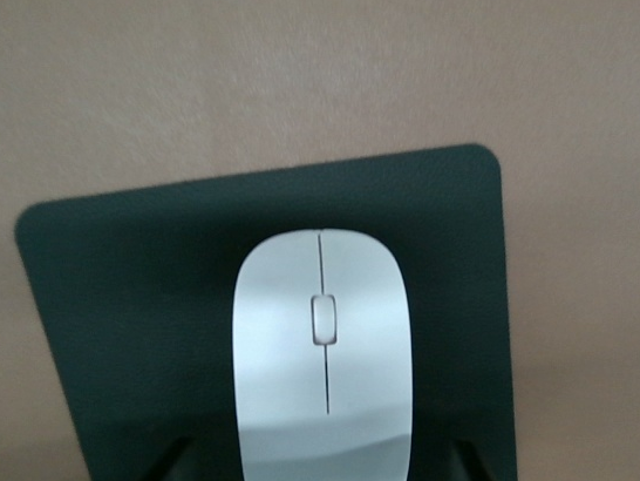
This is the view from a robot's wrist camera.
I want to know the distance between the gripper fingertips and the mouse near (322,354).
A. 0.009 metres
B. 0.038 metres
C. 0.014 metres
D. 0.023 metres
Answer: B
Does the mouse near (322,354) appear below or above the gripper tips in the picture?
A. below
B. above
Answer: B
